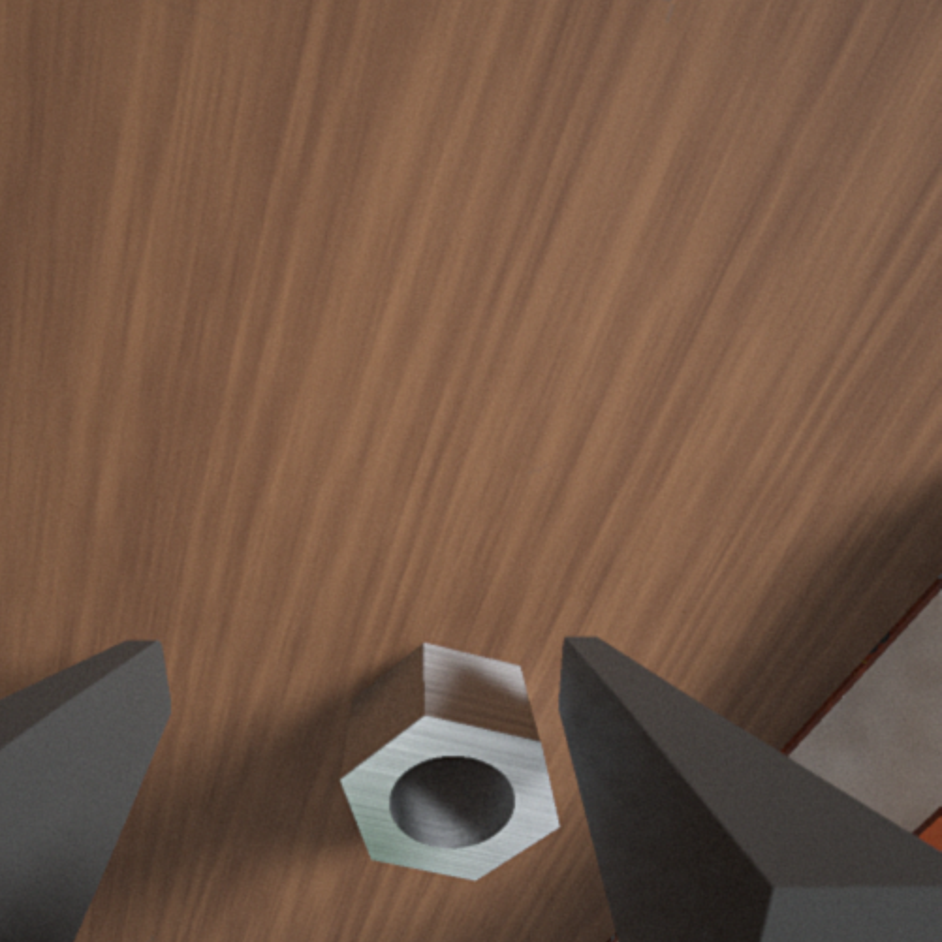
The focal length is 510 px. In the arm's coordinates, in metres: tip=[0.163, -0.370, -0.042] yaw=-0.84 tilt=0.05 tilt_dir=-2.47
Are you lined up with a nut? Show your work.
Nut: at (446, 794)
Spot straight below the gripper: (370, 626)
Error right in the image ≈ 0.017 m
Error up in the image ≈ -0.038 m
Image right, in the arm's axes = (cos(yaw), sin(yaw)) = (cos(-0.84), sin(-0.84)) = (0.667, -0.745)
Image up, in the arm's axes = (-sin(yaw), cos(yaw)) = (0.745, 0.667)
Move = error right × image right + error up × image up = 0.017 × (0.667, -0.745) + (-0.038) × (0.745, 0.667) = (-0.017, -0.038) m
New position = tip + move = (0.163, -0.370) + (-0.017, -0.038) = (0.146, -0.408) m
Distance to move = √((-0.017)² + (-0.038)²) = 0.042 m
Lined up (within 0.02 m)? 0.042 ≥ 0.02, so no
